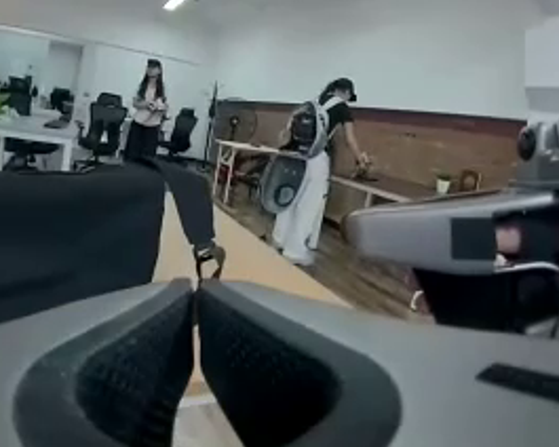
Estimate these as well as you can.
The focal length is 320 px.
> Which one is more distant from the lens: pixel (382, 41) or pixel (7, 311)?
pixel (382, 41)
> What's the range from the camera to pixel (184, 268)?
0.59 metres
> If you measured straight from pixel (203, 60) to pixel (382, 41) with a ruler, what would you get?
3.67 metres
> Could you estimate how far pixel (30, 47) is from the camera?
3.82 metres
> Relative to pixel (136, 11), how far back does pixel (203, 60) sit?
1.02 metres
> Camera-to-pixel (89, 57) range?
4.28 metres
